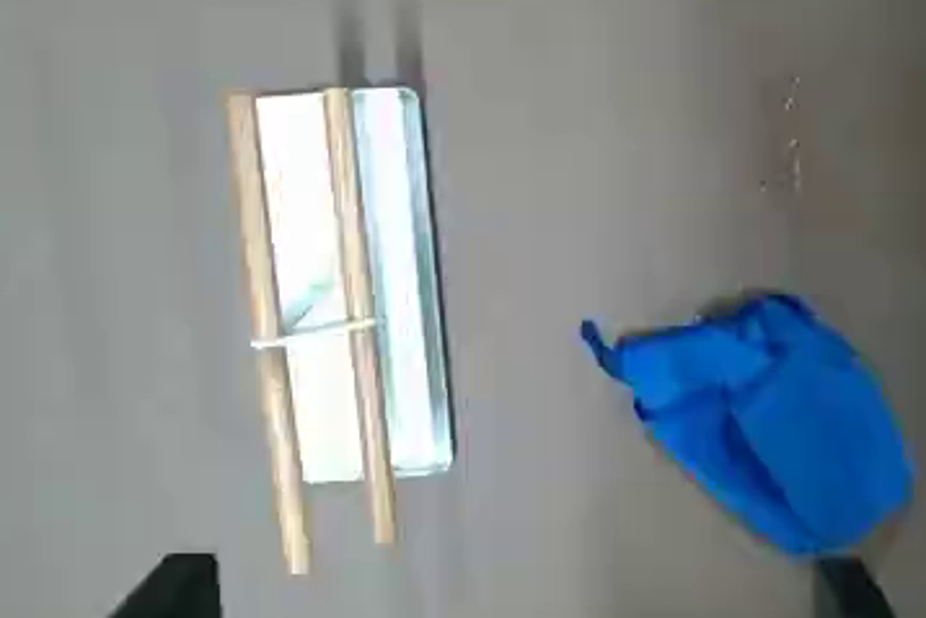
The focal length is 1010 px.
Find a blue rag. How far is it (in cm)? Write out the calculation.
Pixel: (759, 399)
Opposite edges: (684, 461), (842, 336)
Size in pixels = sqrt((842 - 684)^2 + (461 - 336)^2) = 201 px
Real size ≈ 12.4 cm
Distance = focal length * real size / size in pixels = 1010 * 12.4 / 201 = 62.3 cm
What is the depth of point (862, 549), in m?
0.654
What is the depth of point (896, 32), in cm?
60.0
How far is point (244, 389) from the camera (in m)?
0.628
